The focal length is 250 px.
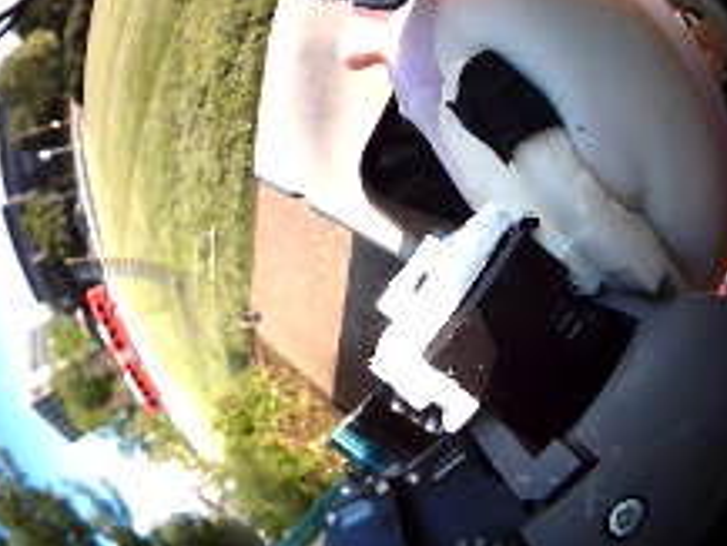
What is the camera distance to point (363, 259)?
1.123m

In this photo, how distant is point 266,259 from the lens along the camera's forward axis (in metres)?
1.508

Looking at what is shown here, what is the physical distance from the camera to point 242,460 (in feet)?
4.867

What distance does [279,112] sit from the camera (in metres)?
0.397

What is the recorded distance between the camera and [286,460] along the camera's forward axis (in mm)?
1529

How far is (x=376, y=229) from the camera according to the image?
1.378ft
